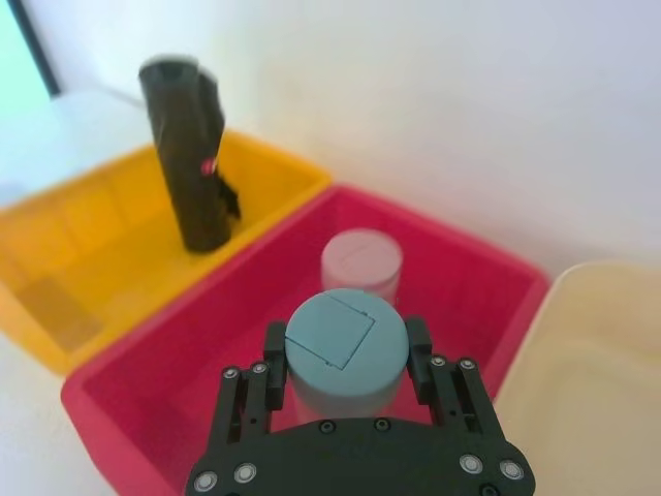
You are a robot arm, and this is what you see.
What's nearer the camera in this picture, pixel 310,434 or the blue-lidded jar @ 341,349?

Pixel 310,434

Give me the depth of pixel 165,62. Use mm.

281 mm

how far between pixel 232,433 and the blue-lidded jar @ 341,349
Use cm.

4.9 cm

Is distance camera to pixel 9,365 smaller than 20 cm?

No

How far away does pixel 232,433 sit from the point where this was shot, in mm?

129 mm

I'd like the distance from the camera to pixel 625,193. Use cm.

28.6 cm

